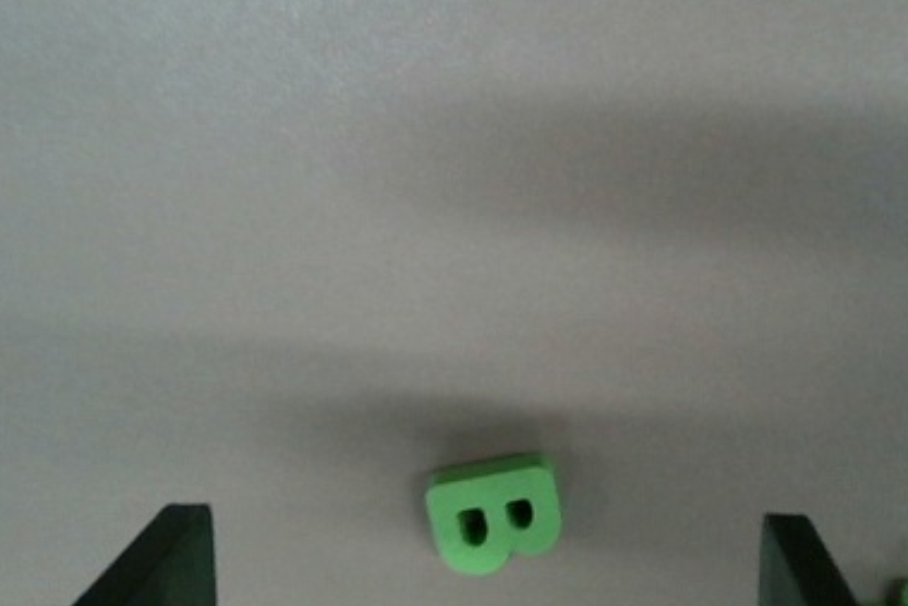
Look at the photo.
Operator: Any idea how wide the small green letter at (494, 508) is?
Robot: 3.2 cm
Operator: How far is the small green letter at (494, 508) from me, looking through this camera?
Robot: 22.6 cm
